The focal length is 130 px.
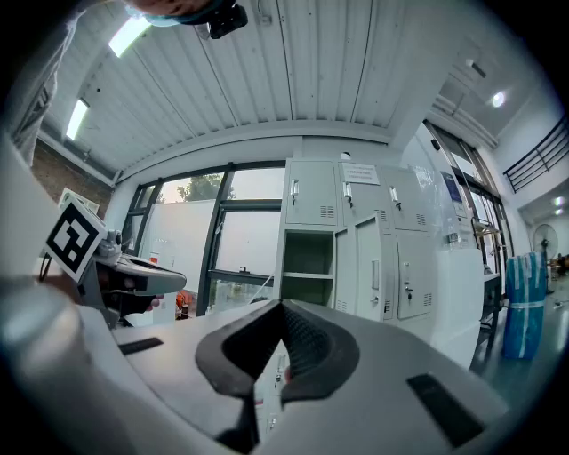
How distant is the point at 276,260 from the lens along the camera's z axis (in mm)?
615

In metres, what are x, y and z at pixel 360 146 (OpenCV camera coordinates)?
(0.949, -1.061, 1.393)

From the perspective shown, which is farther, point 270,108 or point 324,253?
point 270,108

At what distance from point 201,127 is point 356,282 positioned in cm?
240.0

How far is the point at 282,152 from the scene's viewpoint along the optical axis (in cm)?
163.1

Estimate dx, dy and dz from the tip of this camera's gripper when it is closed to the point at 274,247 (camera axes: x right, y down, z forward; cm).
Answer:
(-10.2, 12.2, 126.2)

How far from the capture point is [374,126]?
1328 millimetres

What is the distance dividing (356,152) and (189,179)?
8.110 ft

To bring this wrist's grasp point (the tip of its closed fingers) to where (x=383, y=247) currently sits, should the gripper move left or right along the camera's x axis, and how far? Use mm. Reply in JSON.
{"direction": "right", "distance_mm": 314}

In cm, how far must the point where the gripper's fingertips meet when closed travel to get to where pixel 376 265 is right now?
40.6

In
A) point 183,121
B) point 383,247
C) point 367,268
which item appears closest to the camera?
point 383,247

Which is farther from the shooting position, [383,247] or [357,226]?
[357,226]

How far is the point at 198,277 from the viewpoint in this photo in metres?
1.375

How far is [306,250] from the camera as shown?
1007mm

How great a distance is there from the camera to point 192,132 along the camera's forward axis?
1478mm

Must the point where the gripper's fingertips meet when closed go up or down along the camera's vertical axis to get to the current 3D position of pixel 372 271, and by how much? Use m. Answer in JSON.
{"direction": "down", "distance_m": 0.081}

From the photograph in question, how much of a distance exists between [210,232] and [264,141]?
1.296 metres

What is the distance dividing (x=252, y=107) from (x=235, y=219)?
4.579 ft

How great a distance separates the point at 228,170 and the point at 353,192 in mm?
1685

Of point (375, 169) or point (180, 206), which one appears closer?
point (375, 169)

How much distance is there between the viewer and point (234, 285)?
1.359 metres

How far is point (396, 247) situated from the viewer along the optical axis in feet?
1.854

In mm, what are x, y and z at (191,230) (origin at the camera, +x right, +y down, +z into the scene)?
(-1223, 1, 1555)

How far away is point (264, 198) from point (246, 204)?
0.223 meters

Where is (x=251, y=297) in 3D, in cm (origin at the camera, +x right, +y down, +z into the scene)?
(-35.7, 70.8, 131.5)

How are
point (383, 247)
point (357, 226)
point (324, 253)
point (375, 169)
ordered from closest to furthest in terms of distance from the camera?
point (383, 247) → point (357, 226) → point (375, 169) → point (324, 253)

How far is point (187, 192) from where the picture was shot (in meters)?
1.783
